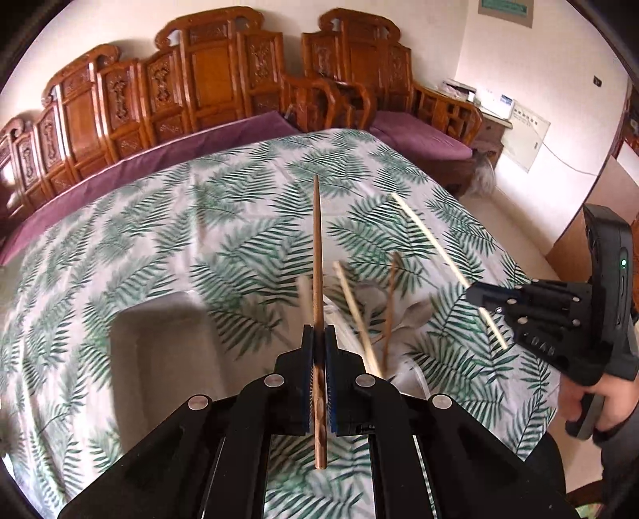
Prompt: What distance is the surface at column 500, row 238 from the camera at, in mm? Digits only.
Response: 1180

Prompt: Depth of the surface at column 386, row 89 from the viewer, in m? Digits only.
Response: 1.109

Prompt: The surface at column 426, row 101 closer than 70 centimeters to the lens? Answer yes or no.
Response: no

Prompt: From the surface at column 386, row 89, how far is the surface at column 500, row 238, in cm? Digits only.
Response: 111.7

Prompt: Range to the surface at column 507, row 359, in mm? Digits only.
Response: 242

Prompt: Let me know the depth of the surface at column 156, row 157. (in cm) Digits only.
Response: 75.3

